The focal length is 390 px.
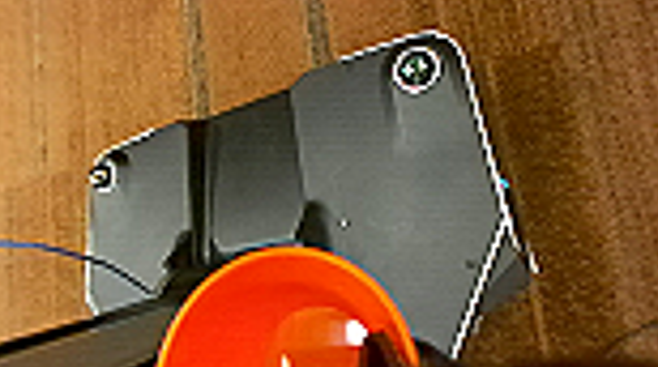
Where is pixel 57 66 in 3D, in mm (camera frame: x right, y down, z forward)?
(-807, -351, 1149)

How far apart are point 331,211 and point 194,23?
2.350ft

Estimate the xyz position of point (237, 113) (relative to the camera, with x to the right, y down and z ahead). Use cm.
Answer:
(-13.9, -10.7, 58.7)

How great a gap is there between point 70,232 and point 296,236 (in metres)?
0.890

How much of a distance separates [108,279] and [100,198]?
0.134 metres

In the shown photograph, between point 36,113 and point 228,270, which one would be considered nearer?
point 228,270

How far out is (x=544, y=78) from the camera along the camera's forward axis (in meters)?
0.650

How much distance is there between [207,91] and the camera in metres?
0.926

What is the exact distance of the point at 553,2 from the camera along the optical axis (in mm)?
652

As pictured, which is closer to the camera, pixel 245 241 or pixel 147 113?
pixel 245 241

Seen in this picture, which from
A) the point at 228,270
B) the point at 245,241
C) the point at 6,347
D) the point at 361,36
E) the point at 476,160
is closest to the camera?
the point at 228,270

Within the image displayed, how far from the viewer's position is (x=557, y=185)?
63.4 cm

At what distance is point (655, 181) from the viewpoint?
58.7 cm

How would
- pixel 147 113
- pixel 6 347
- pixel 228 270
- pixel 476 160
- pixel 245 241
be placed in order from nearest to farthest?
pixel 228 270, pixel 6 347, pixel 476 160, pixel 245 241, pixel 147 113

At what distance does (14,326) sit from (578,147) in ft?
4.976

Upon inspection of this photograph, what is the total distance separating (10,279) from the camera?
117.3cm

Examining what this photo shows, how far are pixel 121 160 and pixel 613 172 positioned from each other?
0.793 metres

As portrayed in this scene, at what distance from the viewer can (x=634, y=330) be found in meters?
0.582

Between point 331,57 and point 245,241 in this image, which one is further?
point 331,57

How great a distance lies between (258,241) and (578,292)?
1.679 ft

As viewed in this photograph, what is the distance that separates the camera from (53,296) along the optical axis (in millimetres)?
1096

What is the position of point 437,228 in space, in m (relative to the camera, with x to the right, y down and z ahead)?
(0.122, 0.050, 0.432)

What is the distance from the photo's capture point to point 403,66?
46.2cm
